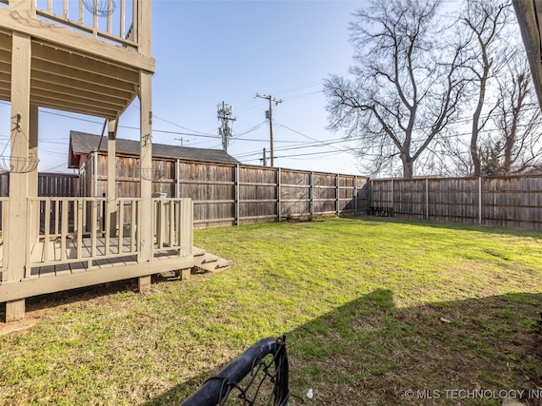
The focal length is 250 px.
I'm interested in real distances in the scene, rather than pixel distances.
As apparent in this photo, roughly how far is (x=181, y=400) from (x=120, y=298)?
1955 millimetres

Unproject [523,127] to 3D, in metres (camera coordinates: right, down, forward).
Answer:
(13.73, -4.09, 13.53)

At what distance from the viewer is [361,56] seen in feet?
55.1

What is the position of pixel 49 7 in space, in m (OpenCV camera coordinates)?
(-2.35, -2.08, 2.70)

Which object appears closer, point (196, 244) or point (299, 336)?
point (299, 336)

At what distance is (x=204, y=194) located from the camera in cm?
841

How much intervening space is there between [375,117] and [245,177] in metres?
12.2

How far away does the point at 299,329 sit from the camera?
95.7 inches

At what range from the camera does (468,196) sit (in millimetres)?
10813

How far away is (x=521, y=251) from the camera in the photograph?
5.59m

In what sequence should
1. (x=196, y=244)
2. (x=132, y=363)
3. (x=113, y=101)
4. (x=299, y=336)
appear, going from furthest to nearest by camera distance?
1. (x=196, y=244)
2. (x=113, y=101)
3. (x=299, y=336)
4. (x=132, y=363)

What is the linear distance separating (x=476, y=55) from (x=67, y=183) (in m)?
21.2

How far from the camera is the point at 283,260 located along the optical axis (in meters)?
4.76

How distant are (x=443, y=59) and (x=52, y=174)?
2053 centimetres

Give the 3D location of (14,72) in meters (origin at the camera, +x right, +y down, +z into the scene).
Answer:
(-2.51, -1.28, 2.50)

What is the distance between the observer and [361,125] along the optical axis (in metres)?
17.6

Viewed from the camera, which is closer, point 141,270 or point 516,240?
point 141,270

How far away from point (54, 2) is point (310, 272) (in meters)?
4.65

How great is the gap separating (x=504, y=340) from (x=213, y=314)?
2.80 m

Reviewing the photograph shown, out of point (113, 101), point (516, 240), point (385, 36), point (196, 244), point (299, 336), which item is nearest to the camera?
point (299, 336)

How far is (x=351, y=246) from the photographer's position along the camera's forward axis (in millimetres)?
5927

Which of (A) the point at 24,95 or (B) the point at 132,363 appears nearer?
(B) the point at 132,363

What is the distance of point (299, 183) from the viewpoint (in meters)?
11.2
